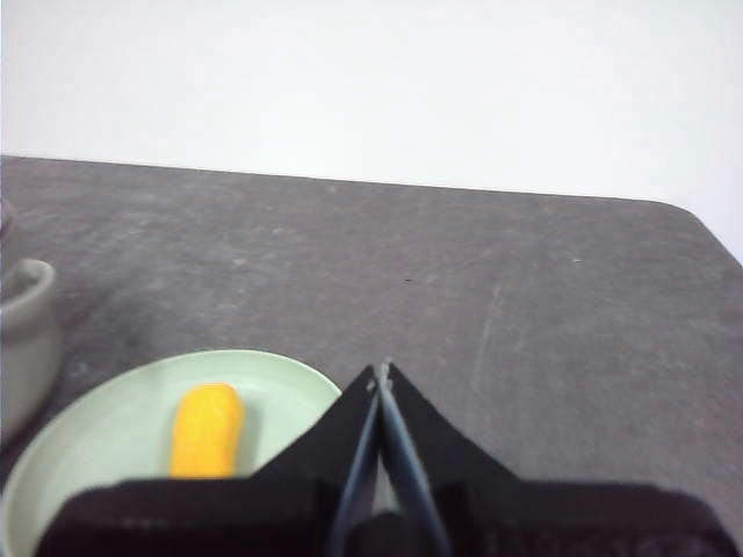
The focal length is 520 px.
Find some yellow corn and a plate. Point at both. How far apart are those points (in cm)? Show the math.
Yellow corn: pixel (210, 417), depth: about 32.4 cm
Plate: pixel (112, 438), depth: about 35.0 cm
Gap in the image plane: about 7.7 cm
Depth gap = 35.0 - 32.4 = 2.6 cm
Distance = sqrt(gap in the image plane^2 + depth gap^2) = sqrt(7.7^2 + 2.6^2) = 8.1 cm
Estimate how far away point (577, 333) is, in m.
0.478
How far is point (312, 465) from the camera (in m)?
0.082
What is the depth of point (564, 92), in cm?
71.0
